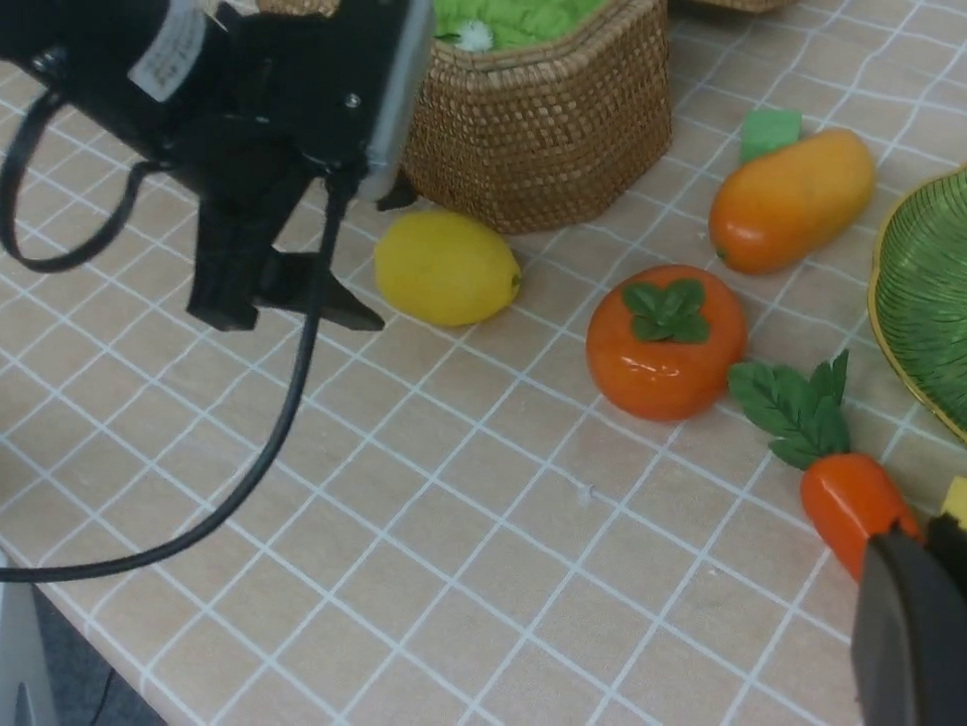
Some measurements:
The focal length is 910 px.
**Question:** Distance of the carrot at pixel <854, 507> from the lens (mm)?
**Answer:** 410 mm

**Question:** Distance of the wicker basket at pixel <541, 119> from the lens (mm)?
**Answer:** 508 mm

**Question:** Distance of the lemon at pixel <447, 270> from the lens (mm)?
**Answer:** 513 mm

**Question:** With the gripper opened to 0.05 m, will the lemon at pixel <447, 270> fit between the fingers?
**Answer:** no

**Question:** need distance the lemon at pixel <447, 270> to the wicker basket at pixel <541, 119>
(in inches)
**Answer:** 3.9 in

